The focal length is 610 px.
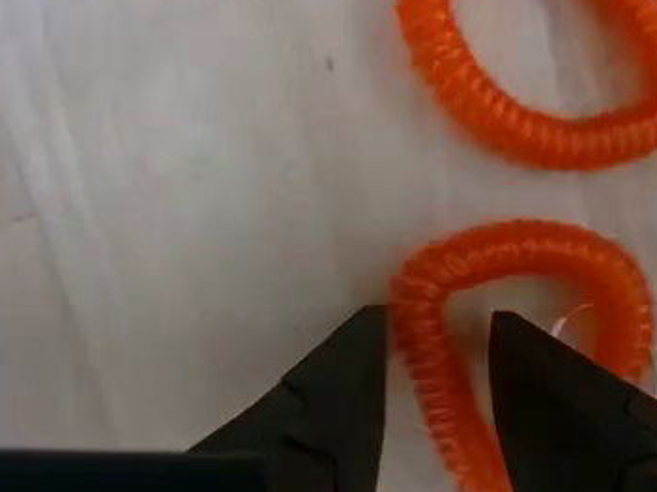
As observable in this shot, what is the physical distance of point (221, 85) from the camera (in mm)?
101

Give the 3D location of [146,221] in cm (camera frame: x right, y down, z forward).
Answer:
(-3.0, -0.4, 10.3)

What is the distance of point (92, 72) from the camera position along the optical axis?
10.0cm

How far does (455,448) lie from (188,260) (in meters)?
0.056

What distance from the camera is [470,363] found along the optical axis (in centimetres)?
10.9

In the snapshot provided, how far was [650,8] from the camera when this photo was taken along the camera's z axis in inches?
3.80

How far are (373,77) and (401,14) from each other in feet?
0.037

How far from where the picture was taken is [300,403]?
2.77 inches

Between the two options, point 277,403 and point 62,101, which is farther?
point 62,101

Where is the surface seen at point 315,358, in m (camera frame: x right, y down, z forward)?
(-0.002, 0.015, 0.084)

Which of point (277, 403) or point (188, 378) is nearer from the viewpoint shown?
point (277, 403)

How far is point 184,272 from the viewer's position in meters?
0.105

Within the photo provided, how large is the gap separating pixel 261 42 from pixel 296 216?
0.030m

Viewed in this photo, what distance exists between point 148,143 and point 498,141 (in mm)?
58

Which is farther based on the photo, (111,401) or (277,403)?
(111,401)

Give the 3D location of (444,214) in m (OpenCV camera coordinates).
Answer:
(0.021, -0.006, 0.106)

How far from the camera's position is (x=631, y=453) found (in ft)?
0.191

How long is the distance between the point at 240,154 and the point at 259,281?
0.022 m

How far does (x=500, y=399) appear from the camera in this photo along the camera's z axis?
0.310 ft

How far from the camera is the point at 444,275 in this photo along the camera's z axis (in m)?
0.101

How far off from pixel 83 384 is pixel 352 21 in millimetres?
76
